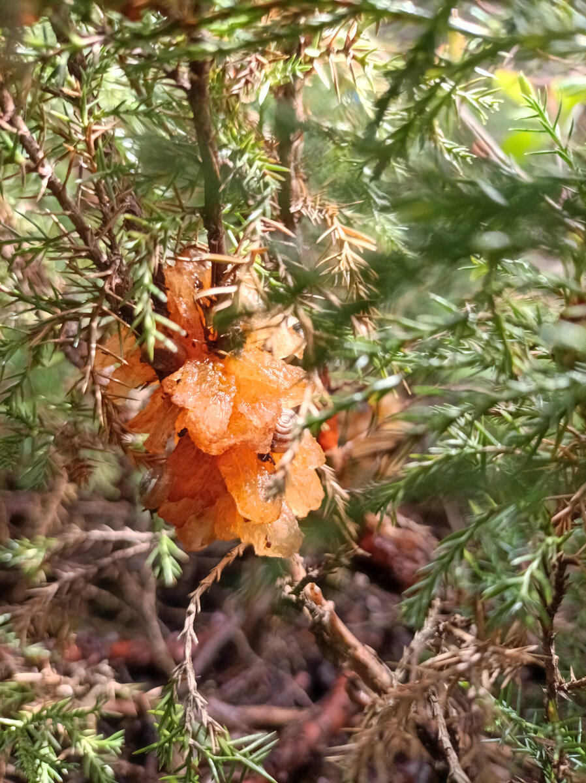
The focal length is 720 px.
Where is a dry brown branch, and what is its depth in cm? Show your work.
Location: (191, 641)
Edges: (190, 729), (230, 549)
Span in the image = √((230 - 190)² + (729 - 549)²) = 184 px
Real span ≈ 4.3 cm
Depth = focal length × real span / span in the image = 720 × 4.3 / 184 = 16.8 cm
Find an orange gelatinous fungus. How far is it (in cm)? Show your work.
Location: (218, 429)
Edges: (166, 269), (267, 553)
Span in the image = √((267 - 166)² + (553 - 269)²) = 301 px
Real span ≈ 6.1 cm
Depth = focal length × real span / span in the image = 720 × 6.1 / 301 = 14.6 cm
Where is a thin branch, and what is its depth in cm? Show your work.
Location: (207, 160)
Edges: (198, 61), (218, 283)
Span in the image = √((218 - 198)² + (283 - 61)²) = 223 px
Real span ≈ 3.9 cm
Depth = focal length × real span / span in the image = 720 × 3.9 / 223 = 12.6 cm
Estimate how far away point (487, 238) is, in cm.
10.7
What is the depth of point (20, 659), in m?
0.212
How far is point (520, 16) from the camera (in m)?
0.108
